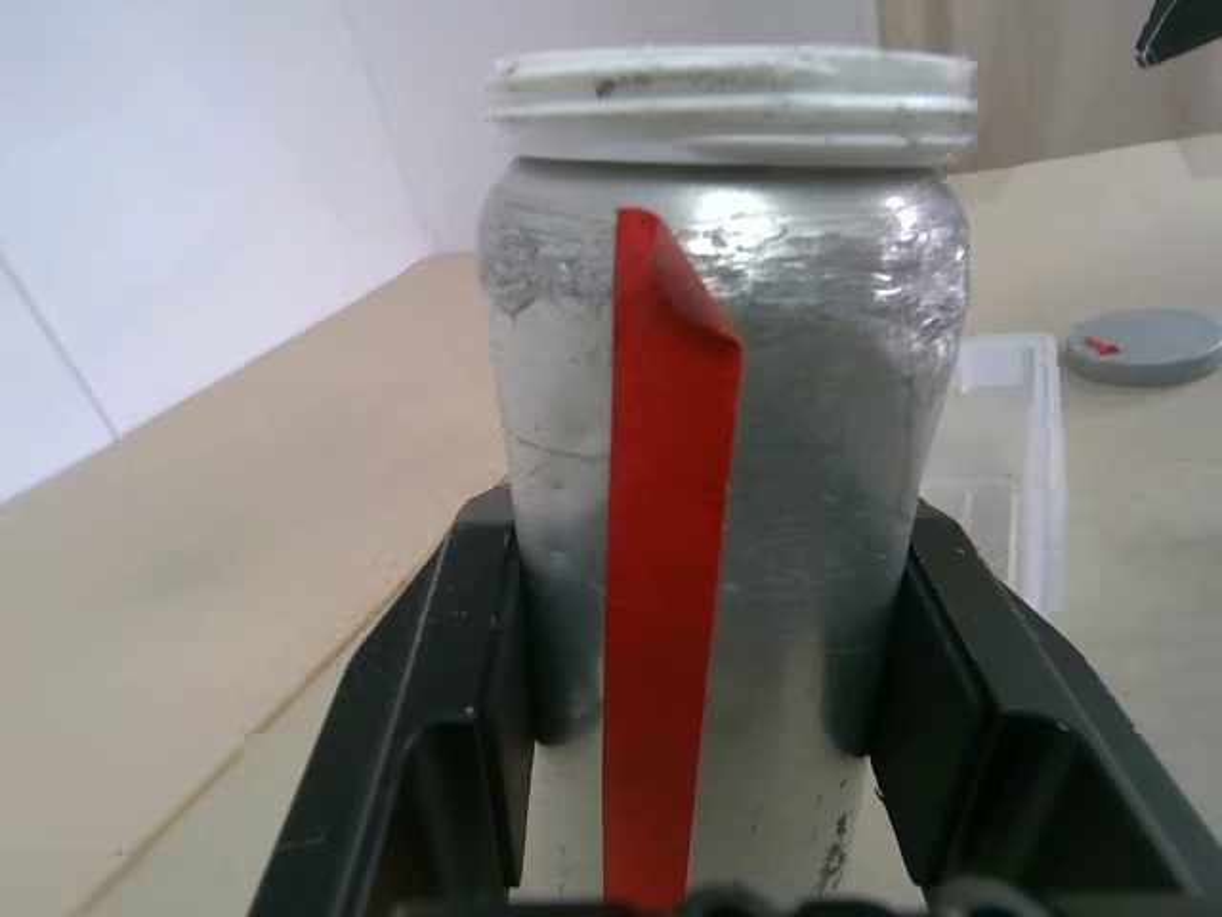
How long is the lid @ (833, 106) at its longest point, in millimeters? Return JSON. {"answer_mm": 39}
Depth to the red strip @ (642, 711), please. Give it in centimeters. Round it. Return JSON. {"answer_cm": 7}
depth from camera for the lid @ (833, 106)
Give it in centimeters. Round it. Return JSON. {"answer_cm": 5}
